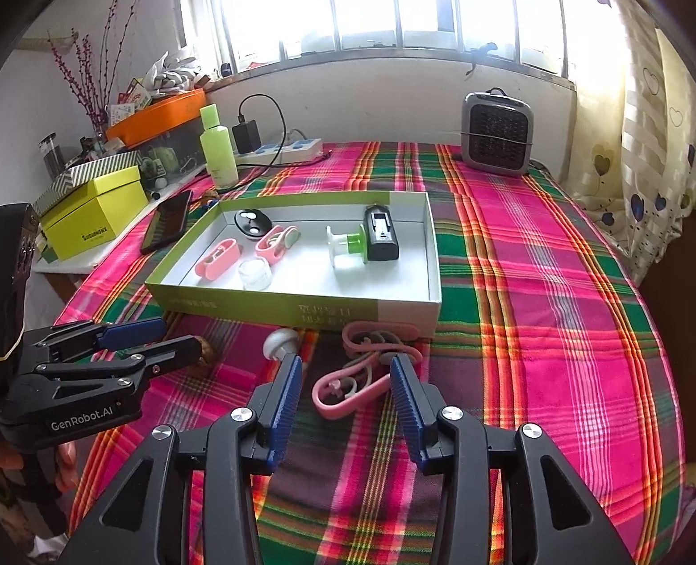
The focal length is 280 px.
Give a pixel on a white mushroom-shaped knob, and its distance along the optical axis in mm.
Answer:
(280,342), 161 mm

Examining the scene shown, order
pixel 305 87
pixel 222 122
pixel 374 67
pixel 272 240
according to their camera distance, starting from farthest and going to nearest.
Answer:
1. pixel 222 122
2. pixel 305 87
3. pixel 374 67
4. pixel 272 240

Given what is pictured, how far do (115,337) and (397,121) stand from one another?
651mm

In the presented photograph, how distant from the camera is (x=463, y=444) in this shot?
0.061 metres

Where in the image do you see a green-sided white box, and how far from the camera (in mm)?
(403, 309), 160 mm

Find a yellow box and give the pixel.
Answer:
(93, 209)

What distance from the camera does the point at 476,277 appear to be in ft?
0.697

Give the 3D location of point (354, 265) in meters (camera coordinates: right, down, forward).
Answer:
(0.006, -0.015, 0.237)

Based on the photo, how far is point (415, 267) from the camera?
0.745 feet

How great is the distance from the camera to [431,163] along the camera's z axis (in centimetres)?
41.8

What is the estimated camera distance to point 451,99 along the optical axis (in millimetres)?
490

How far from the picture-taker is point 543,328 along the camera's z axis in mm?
168

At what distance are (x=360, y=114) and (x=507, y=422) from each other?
2.134ft

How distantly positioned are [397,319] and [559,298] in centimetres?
15.2

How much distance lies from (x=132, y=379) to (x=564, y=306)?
29.9 cm

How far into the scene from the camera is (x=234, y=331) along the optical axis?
7.78 inches

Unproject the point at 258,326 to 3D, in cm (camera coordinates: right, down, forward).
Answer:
(-6.8, 3.3, 19.8)

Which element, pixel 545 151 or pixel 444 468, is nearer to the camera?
pixel 444 468

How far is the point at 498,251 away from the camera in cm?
23.5

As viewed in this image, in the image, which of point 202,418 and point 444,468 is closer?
point 444,468
